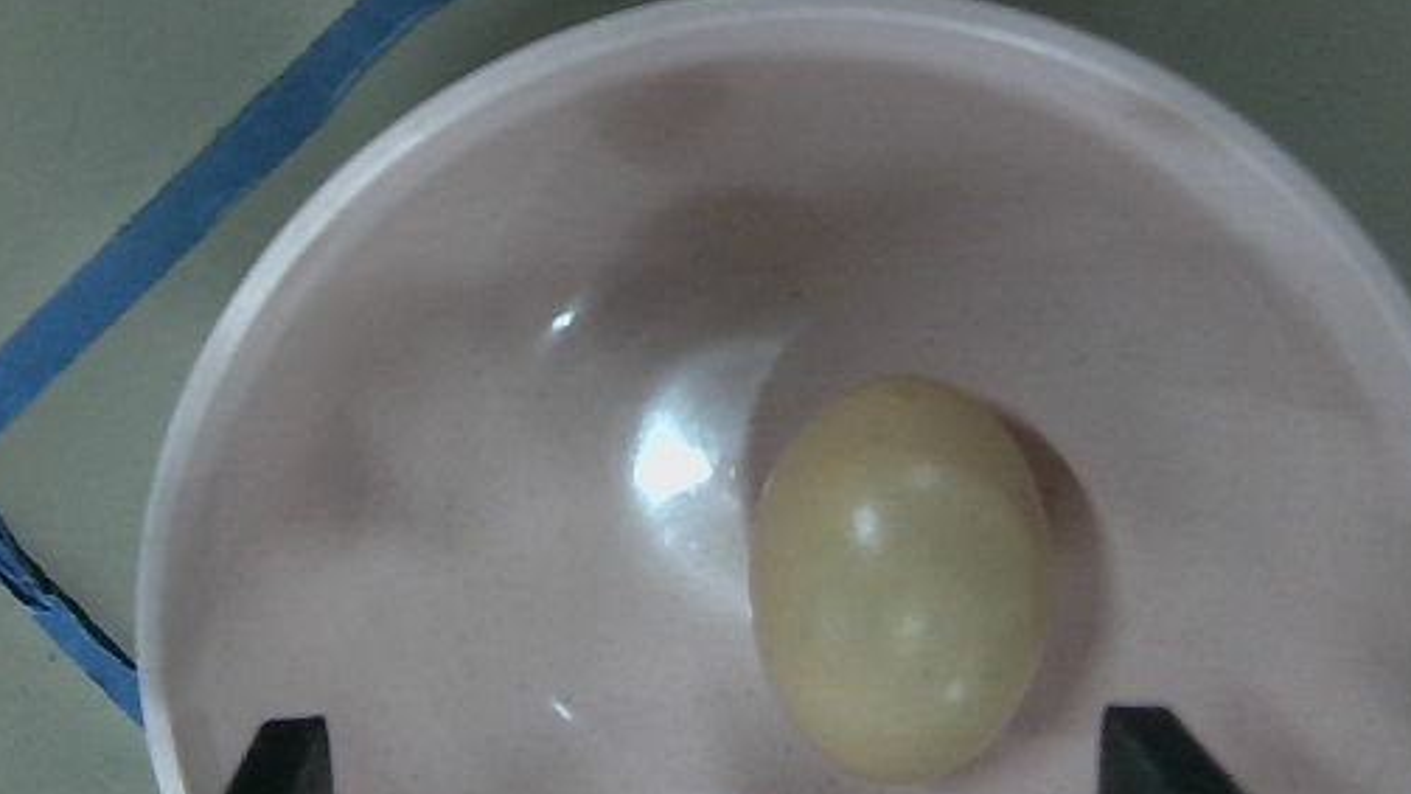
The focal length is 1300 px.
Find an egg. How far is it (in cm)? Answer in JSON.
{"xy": [899, 554], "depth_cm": 18.1}
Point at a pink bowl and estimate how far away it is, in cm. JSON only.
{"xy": [495, 399], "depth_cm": 19.4}
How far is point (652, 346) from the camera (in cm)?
19.8
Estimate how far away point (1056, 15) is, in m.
0.199
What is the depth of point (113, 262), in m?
0.210
